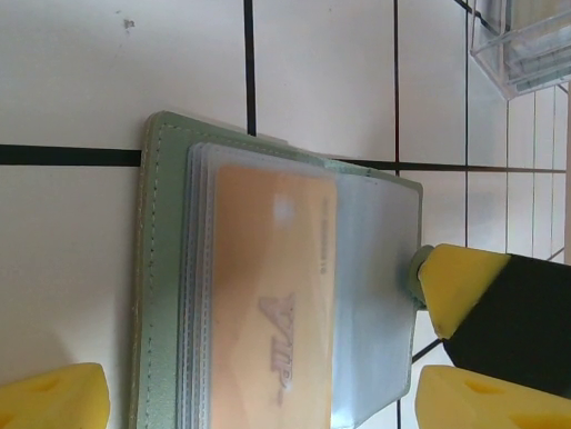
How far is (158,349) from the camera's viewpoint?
4.11 inches

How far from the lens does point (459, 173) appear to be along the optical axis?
280 mm

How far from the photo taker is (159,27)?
0.356 feet

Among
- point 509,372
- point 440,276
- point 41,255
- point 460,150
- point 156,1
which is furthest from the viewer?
point 460,150

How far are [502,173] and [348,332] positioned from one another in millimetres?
258

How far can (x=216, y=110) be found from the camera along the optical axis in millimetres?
124

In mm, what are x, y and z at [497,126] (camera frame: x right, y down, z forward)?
(159, -66, 342)

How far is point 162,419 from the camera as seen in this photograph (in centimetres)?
10.4

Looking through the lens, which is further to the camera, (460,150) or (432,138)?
(460,150)

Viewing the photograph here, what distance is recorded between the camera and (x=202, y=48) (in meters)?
0.12

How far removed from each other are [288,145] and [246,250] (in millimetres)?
46

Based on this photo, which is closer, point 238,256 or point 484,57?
point 238,256

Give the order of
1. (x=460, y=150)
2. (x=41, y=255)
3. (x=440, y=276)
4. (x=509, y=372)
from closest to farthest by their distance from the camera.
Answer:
(x=41, y=255) < (x=509, y=372) < (x=440, y=276) < (x=460, y=150)

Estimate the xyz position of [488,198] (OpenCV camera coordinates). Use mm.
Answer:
(147, -11, 329)

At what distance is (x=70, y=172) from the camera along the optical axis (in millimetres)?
92

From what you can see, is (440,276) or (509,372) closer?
(509,372)

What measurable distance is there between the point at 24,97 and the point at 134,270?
45 mm

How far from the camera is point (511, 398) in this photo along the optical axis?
0.08m

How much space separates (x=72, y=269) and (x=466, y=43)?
27.6cm

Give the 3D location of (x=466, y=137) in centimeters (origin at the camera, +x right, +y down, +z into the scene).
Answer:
(11.5, -4.9, 28.9)

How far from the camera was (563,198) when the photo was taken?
584mm

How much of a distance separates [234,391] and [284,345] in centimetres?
2.2
